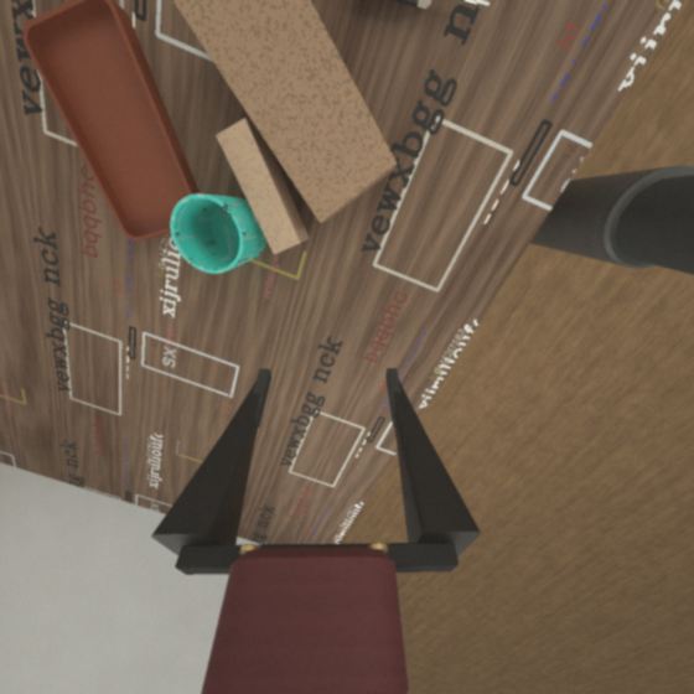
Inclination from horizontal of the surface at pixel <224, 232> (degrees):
0°
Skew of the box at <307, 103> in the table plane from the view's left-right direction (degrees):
55°
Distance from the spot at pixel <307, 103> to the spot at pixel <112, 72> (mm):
205 millimetres
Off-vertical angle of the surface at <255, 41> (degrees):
90°
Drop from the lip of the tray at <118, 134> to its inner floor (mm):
13 millimetres
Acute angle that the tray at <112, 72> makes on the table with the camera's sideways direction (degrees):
77°
